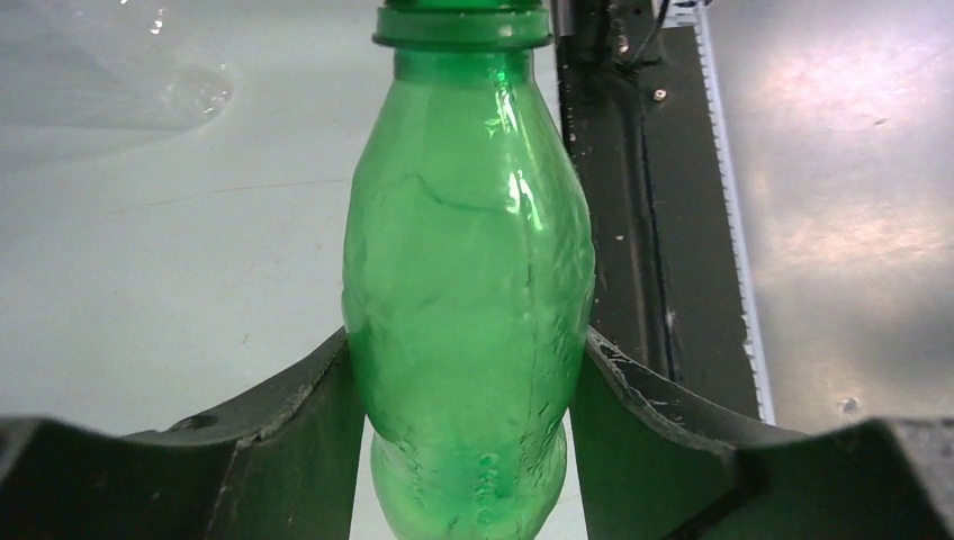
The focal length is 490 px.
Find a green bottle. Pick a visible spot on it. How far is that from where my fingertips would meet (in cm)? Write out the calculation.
Where the fingertips would meet: pixel (472, 328), depth ≈ 14.9 cm
Green bottle: pixel (468, 248), depth ≈ 8.9 cm
Ahead = object depth − fingertip depth = 8.9 − 14.9 = -6.0 cm
Right of the fingertips ≈ 0.0 cm
Down from the fingertips ≈ -2.2 cm
Total distance = √(ahead² + right² + down²) = √((-6.0)² + 0.0² + (-2.2)²) = 6.4 cm
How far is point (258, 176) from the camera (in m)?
0.384
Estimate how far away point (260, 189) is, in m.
0.381
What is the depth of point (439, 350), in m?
0.097
